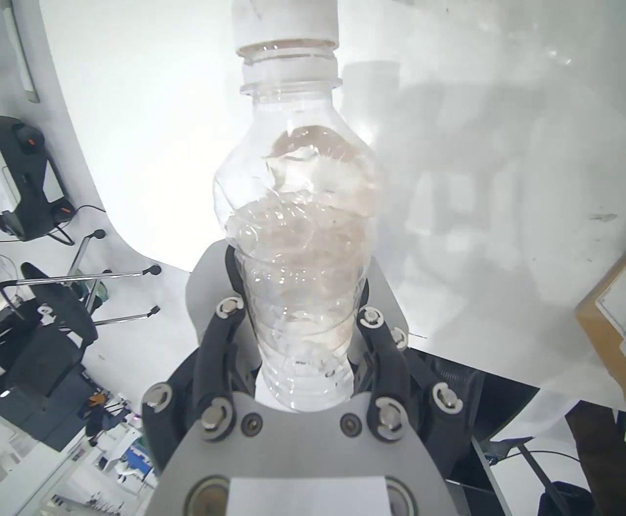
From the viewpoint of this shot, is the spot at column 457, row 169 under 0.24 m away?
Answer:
yes
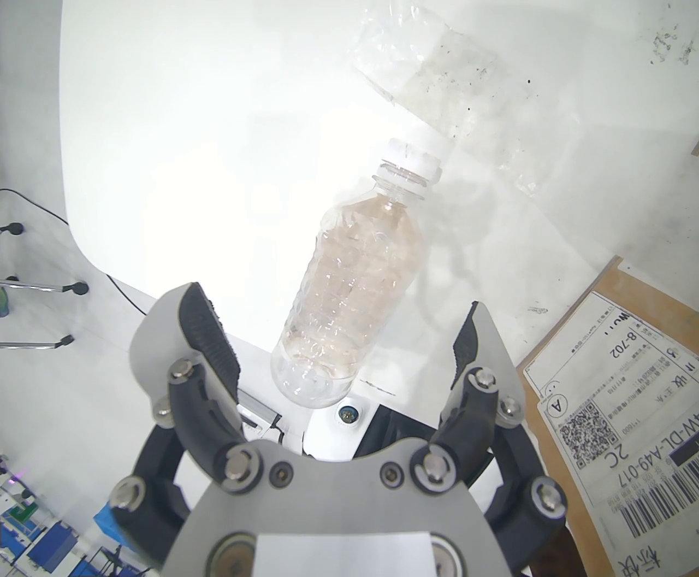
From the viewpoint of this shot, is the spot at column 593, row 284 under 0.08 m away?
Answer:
no
